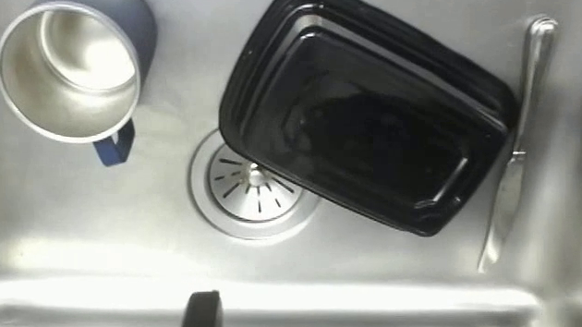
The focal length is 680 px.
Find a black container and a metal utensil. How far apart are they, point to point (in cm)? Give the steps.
Black container: at (364, 112), depth ≈ 48.5 cm
Metal utensil: at (540, 30), depth ≈ 50.1 cm
Difference in the image plane ≈ 14.6 cm
Depth difference = 50.1 − 48.5 = 1.6 cm
Straight-line distance = √(difference in the image plane² + depth difference²) = √(14.6² + 1.6²) = 14.7 cm
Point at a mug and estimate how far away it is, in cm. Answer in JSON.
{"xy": [77, 44], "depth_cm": 50.8}
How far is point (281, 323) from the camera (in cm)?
62.5
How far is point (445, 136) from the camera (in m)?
0.496
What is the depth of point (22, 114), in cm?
46.6
